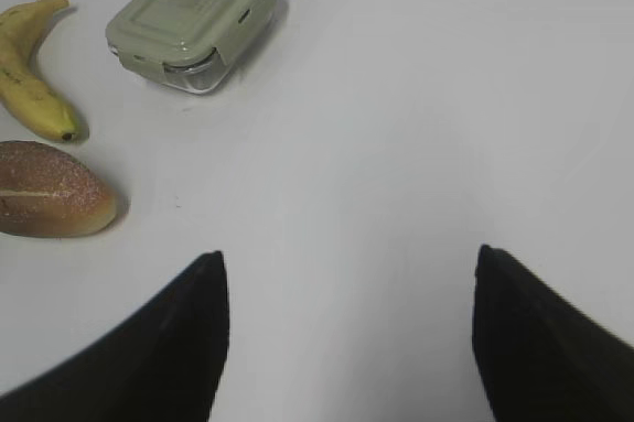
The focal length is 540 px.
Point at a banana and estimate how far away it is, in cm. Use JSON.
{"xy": [35, 105], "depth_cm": 43.5}
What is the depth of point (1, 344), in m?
0.353
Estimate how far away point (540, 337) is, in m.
0.085
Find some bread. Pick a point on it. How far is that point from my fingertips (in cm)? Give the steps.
Where the fingertips would meet: at (350, 289), depth ~ 12.1 cm
Bread: at (52, 196), depth ~ 35.8 cm
Forward = object depth - fingertip depth = 35.8 - 12.1 = 23.7 cm
Right of the fingertips ~ -19.8 cm
Down from the fingertips ~ -1.2 cm
Distance = sqrt(forward**2 + right**2 + down**2) = sqrt(23.7**2 + (-19.8)**2 + (-1.2)**2) = 30.9 cm
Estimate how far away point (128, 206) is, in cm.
40.7
